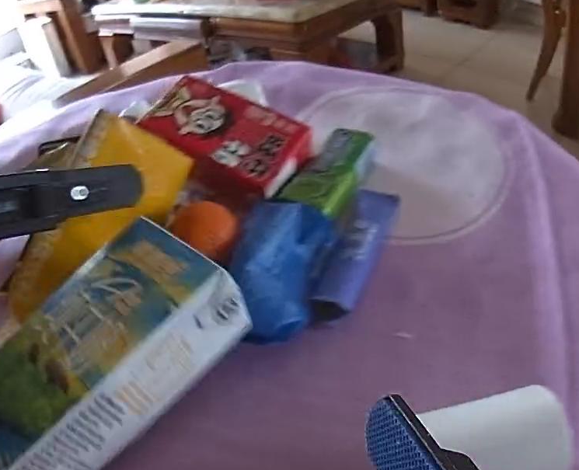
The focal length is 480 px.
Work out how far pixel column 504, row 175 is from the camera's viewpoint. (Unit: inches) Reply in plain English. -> Looking through the camera, pixel column 504, row 175 is about 11 inches away.
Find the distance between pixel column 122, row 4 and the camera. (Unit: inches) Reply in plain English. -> The distance between the lens and pixel column 122, row 4 is 84 inches.
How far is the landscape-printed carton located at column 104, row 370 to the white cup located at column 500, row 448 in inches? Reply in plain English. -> The straight-line distance between the landscape-printed carton located at column 104, row 370 and the white cup located at column 500, row 448 is 5 inches.
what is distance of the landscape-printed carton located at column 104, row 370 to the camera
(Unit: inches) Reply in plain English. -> The landscape-printed carton located at column 104, row 370 lies at roughly 5 inches from the camera.
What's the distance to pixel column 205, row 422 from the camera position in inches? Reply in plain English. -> Pixel column 205, row 422 is at a depth of 7 inches.
